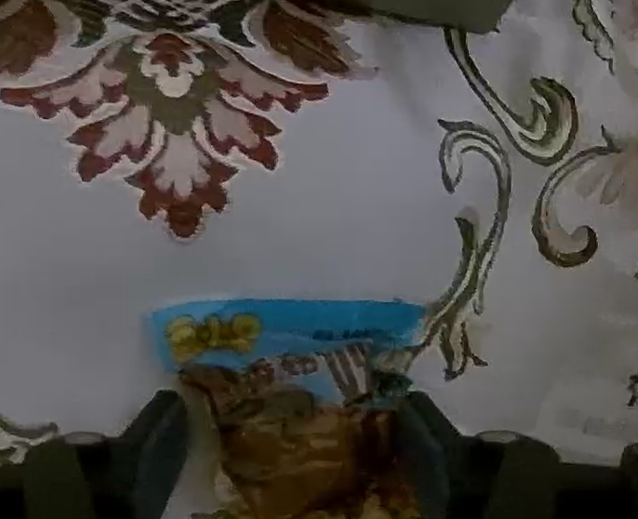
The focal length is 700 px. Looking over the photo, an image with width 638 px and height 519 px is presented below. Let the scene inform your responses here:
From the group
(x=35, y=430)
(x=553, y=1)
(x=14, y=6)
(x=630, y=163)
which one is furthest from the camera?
(x=553, y=1)

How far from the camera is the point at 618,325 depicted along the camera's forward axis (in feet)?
0.62

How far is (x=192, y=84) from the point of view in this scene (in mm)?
174

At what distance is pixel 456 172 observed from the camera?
0.671 ft

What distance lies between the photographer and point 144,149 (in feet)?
0.55

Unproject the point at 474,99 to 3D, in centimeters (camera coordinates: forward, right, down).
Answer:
(21.7, 5.1, -5.2)

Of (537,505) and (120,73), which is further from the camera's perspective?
(120,73)

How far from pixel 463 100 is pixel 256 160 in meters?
0.08

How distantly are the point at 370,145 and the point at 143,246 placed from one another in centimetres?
7.0

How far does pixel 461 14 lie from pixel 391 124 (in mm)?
59

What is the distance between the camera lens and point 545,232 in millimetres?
214

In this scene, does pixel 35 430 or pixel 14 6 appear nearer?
pixel 35 430

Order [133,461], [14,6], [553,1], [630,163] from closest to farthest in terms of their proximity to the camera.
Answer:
[133,461], [14,6], [630,163], [553,1]

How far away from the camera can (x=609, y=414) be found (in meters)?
0.17

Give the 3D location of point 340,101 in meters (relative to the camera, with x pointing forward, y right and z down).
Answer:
(0.192, 0.006, -0.045)

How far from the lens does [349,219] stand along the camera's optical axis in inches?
7.27

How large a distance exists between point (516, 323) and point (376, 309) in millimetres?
51

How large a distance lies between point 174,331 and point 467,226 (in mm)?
94

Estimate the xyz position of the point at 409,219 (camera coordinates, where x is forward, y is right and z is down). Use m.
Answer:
(0.193, 0.026, -0.011)

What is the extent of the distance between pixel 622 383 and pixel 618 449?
2.0cm

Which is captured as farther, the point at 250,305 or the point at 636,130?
the point at 636,130

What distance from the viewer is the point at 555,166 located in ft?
0.73

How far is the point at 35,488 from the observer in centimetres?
8.3
